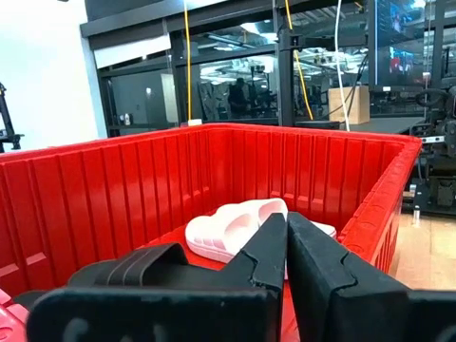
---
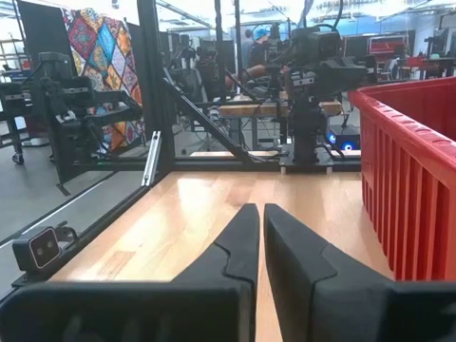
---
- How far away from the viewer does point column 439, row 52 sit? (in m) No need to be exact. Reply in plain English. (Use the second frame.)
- Relative to the camera, point column 439, row 52 sits at a depth of 4.7 m.
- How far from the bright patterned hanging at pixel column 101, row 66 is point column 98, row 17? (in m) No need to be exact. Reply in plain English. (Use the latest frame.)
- The vector from point column 98, row 17 to the bright patterned hanging at pixel column 101, row 66 has a length of 0.6 m.
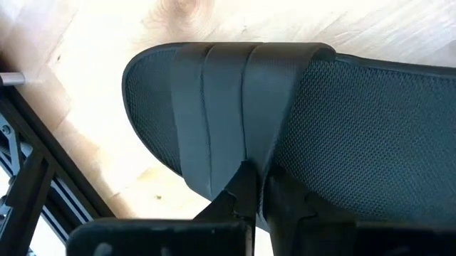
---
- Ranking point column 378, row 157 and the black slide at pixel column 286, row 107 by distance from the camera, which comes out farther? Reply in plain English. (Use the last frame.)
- Given point column 378, row 157 and the black slide at pixel column 286, row 107, the farther one from the lens is point column 378, row 157.
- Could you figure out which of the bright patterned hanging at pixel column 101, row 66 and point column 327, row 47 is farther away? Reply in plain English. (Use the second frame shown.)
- Between the bright patterned hanging at pixel column 101, row 66 and point column 327, row 47, the more distant from the lens is the bright patterned hanging at pixel column 101, row 66.
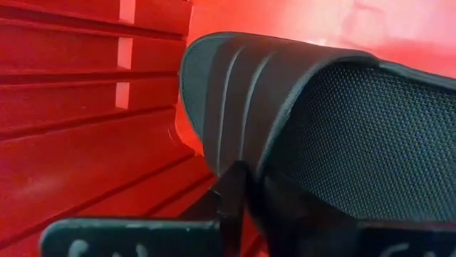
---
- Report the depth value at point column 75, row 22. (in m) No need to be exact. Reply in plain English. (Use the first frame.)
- From where the picture was taken, point column 75, row 22 is about 5.3 m away.
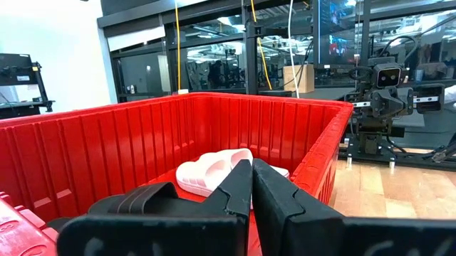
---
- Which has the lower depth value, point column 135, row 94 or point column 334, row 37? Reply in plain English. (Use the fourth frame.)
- Depth-wise, of point column 135, row 94 and point column 334, row 37, the nearer is point column 334, row 37.
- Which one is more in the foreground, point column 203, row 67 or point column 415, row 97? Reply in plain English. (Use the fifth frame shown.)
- Of the two, point column 203, row 67 and point column 415, row 97, the one nearest the camera is point column 415, row 97.
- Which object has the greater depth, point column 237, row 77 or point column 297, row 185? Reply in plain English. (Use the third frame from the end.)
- Checking point column 237, row 77 against point column 297, row 185, the farther from the camera turns out to be point column 237, row 77.
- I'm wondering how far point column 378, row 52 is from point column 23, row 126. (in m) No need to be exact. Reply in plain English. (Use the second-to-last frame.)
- The 3D distance between point column 23, row 126 and point column 378, row 52 comes to 0.2 m.
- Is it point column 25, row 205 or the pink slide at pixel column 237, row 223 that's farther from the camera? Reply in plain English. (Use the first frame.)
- Comparing point column 25, row 205 with the pink slide at pixel column 237, row 223, the object at greater depth is the pink slide at pixel column 237, row 223.
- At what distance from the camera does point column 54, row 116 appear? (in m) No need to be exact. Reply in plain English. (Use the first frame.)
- Along the camera's viewing axis, point column 54, row 116 is 5.0 m out.
